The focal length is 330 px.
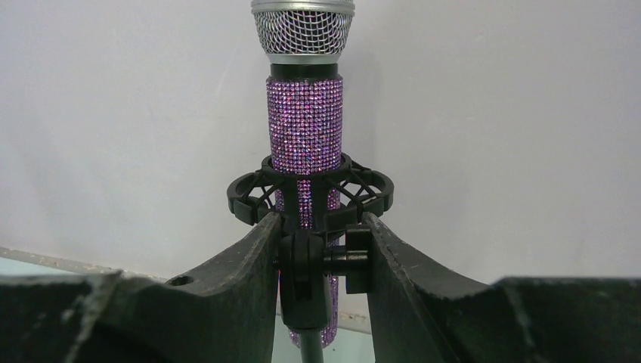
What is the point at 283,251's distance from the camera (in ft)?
0.398

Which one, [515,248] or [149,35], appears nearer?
[149,35]

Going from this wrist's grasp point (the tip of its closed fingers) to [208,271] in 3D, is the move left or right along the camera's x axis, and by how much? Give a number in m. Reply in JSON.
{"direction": "left", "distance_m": 0.028}

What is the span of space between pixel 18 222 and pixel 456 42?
2.218ft

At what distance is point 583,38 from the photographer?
22.6 cm

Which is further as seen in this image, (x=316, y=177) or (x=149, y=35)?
(x=149, y=35)

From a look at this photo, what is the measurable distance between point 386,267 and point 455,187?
0.246 metres

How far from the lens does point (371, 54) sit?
0.264m

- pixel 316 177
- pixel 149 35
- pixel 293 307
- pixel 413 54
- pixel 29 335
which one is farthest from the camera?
pixel 149 35

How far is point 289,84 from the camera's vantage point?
154mm

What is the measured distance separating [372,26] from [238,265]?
0.229 metres

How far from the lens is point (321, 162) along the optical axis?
171 millimetres

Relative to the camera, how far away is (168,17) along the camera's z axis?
0.942 ft

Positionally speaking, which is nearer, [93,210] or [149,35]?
[149,35]

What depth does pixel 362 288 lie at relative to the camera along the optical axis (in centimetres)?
12.3

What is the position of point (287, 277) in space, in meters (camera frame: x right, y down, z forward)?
(-0.013, 0.036, 0.122)

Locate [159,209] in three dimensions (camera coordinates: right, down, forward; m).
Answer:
(-0.212, 0.034, 0.421)

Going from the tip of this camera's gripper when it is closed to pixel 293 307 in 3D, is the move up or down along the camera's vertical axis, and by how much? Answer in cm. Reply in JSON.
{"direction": "down", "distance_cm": 3.3}

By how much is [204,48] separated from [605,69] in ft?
1.051

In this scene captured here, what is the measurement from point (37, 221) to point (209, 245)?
0.306 meters

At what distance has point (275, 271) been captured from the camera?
0.114 meters

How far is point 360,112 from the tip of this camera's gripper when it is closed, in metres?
0.167

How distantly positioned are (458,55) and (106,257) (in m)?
0.559

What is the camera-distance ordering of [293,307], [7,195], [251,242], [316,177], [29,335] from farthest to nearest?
[7,195] > [316,177] > [293,307] > [251,242] > [29,335]

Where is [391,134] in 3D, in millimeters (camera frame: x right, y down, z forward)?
(62, -43, 295)

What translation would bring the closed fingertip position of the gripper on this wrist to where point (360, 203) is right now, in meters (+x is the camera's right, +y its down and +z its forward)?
(0.020, -0.006, 0.018)

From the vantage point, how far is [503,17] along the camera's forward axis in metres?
0.230
